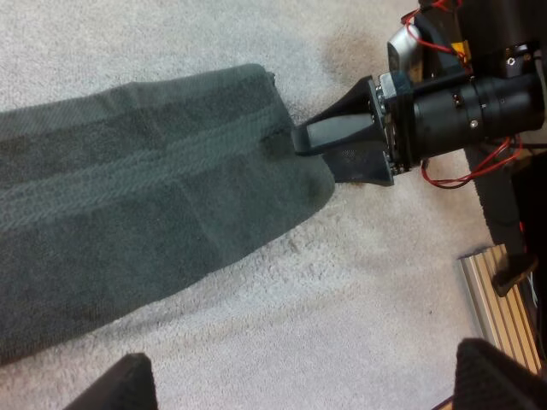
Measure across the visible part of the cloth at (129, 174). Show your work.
Actual size ≈ 13.5 cm
Opposite edges: (99, 94), (174, 292)
Size in pixels = √((174 - 99)² + (292 - 94)²) = 212 px
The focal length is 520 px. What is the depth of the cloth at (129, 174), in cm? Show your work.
Depth = focal length · actual size / size in pixels = 520 · 13.5 / 212 = 33.1 cm
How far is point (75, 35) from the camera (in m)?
0.33
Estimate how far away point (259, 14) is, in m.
0.44
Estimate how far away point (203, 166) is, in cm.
37.0
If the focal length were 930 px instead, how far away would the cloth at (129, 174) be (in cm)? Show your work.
Depth = focal length · actual size / size in pixels = 930 · 13.5 / 212 = 59.2 cm
